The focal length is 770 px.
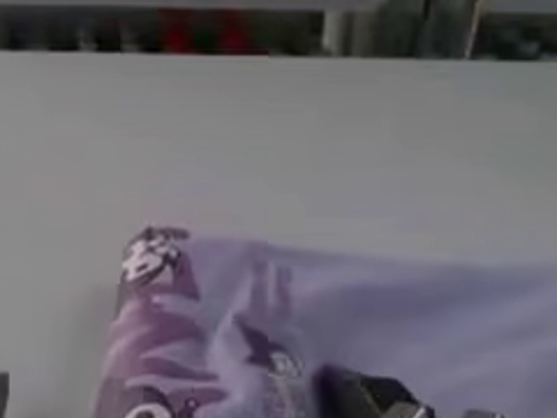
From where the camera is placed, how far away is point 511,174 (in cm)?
42.1

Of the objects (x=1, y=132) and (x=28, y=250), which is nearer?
(x=28, y=250)

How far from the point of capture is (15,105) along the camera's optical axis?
16.59 inches

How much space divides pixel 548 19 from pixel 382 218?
1.171 meters

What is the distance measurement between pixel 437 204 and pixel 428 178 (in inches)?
1.04

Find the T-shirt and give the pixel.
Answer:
[192,368]

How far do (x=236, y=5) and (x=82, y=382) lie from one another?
33.61 inches

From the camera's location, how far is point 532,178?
41.9cm

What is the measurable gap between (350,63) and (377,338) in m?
0.290

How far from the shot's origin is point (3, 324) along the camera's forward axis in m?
0.261

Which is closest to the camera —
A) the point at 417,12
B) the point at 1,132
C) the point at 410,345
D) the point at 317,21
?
the point at 410,345

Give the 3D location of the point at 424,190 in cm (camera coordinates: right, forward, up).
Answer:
(6.8, 39.4, 0.9)

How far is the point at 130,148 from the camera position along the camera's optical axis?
0.391 m

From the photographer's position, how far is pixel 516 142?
45.6 cm

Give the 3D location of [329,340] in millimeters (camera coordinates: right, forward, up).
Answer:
(17, 280, -47)

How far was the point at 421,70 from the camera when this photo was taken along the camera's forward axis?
540 millimetres

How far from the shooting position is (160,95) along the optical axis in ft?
1.494

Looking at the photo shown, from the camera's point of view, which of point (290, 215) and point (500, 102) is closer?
point (290, 215)
